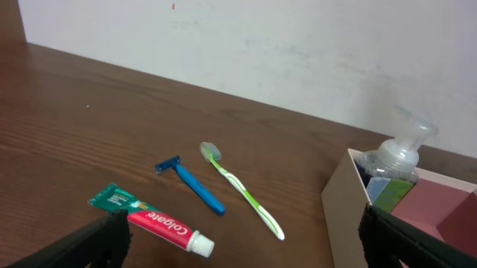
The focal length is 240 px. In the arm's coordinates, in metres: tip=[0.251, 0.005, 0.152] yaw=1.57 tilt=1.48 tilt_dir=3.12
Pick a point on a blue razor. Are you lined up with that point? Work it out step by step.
Blue razor: at (173, 163)
Where the gripper would land if it went straight down: below the image
Offset right in the image ≈ -0.056 m
Offset up in the image ≈ 0.209 m
Image right, in the arm's axes = (cos(yaw), sin(yaw)) = (cos(1.57), sin(1.57)) = (0.001, 1.000)
Image up, in the arm's axes = (-sin(yaw), cos(yaw)) = (-1.000, 0.001)
Move = offset right · image right + offset up · image up = -0.056 · (0.001, 1.000) + 0.209 · (-1.000, 0.001) = (-0.209, -0.056) m
Target = tip + move = (0.251, 0.005) + (-0.209, -0.056) = (0.042, -0.051) m
Length of the move = √((-0.209)² + (-0.056)²) = 0.216 m
Lined up (within 0.02 m)? 0.216 ≥ 0.02, so no
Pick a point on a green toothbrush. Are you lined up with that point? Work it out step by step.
Green toothbrush: at (211, 152)
Where the gripper would land if it went straight down: below the image
Offset right in the image ≈ -0.006 m
Offset up in the image ≈ 0.246 m
Image right, in the arm's axes = (cos(yaw), sin(yaw)) = (cos(1.57), sin(1.57)) = (0.001, 1.000)
Image up, in the arm's axes = (-sin(yaw), cos(yaw)) = (-1.000, 0.001)
Move = offset right · image right + offset up · image up = -0.006 · (0.001, 1.000) + 0.246 · (-1.000, 0.001) = (-0.246, -0.006) m
Target = tip + move = (0.251, 0.005) + (-0.246, -0.006) = (0.005, -0.001) m
Length of the move = √((-0.246)² + (-0.006)²) = 0.246 m
Lined up (within 0.02 m)? 0.246 ≥ 0.02, so no
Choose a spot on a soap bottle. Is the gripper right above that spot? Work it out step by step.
Soap bottle: at (390, 162)
Where the gripper would land if it went straight down: below the image
Offset right in the image ≈ 0.199 m
Offset up in the image ≈ 0.162 m
Image right, in the arm's axes = (cos(yaw), sin(yaw)) = (cos(1.57), sin(1.57)) = (0.001, 1.000)
Image up, in the arm's axes = (-sin(yaw), cos(yaw)) = (-1.000, 0.001)
Move = offset right · image right + offset up · image up = 0.199 · (0.001, 1.000) + 0.162 · (-1.000, 0.001) = (-0.162, 0.199) m
Target = tip + move = (0.251, 0.005) + (-0.162, 0.199) = (0.089, 0.204) m
Length of the move = √((-0.162)² + 0.199²) = 0.257 m
Lined up (within 0.02 m)? 0.257 ≥ 0.02, so no
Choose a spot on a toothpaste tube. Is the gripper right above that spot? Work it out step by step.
Toothpaste tube: at (113, 199)
Where the gripper would land if it went straight down: below the image
Offset right in the image ≈ -0.105 m
Offset up in the image ≈ 0.129 m
Image right, in the arm's axes = (cos(yaw), sin(yaw)) = (cos(1.57), sin(1.57)) = (0.001, 1.000)
Image up, in the arm's axes = (-sin(yaw), cos(yaw)) = (-1.000, 0.001)
Move = offset right · image right + offset up · image up = -0.105 · (0.001, 1.000) + 0.129 · (-1.000, 0.001) = (-0.129, -0.105) m
Target = tip + move = (0.251, 0.005) + (-0.129, -0.105) = (0.122, -0.100) m
Length of the move = √((-0.129)² + (-0.105)²) = 0.166 m
Lined up (within 0.02 m)? 0.166 ≥ 0.02, so no
